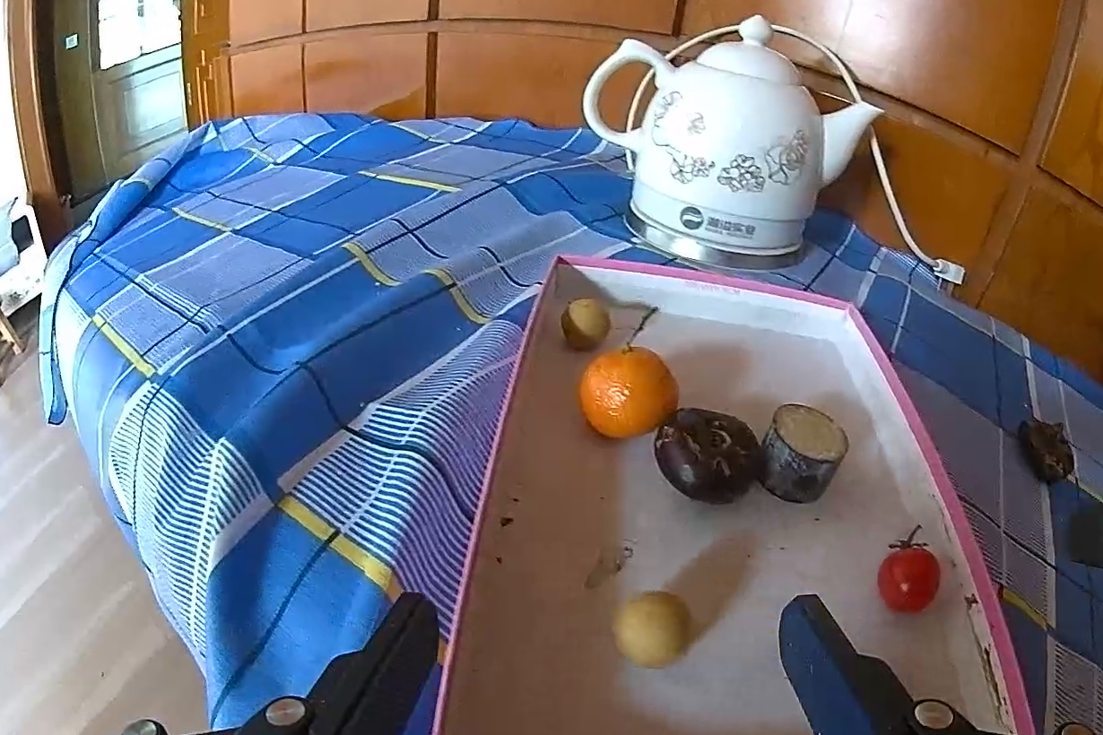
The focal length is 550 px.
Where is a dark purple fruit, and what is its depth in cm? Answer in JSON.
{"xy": [706, 453], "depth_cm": 20.4}
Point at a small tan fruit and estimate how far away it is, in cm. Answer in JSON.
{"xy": [652, 628], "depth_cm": 15.8}
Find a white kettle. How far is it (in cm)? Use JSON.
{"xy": [724, 138], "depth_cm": 33.2}
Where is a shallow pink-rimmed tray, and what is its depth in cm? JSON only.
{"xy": [481, 543], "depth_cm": 16.7}
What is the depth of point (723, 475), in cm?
20.2
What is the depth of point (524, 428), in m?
0.233
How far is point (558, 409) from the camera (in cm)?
24.9
